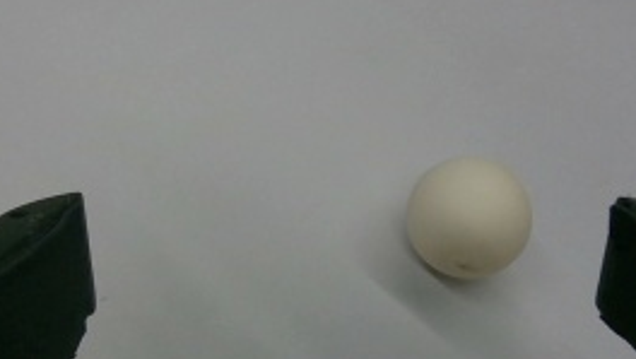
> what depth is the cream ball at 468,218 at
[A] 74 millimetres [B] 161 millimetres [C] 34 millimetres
[B]
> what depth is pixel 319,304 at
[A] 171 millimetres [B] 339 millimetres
[A]
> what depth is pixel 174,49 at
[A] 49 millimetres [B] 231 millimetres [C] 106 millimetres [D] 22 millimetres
[B]
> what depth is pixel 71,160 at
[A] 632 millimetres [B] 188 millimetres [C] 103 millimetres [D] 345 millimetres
[B]
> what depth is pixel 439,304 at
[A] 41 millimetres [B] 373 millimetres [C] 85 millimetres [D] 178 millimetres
[D]
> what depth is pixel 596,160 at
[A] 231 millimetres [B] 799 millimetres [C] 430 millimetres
[A]
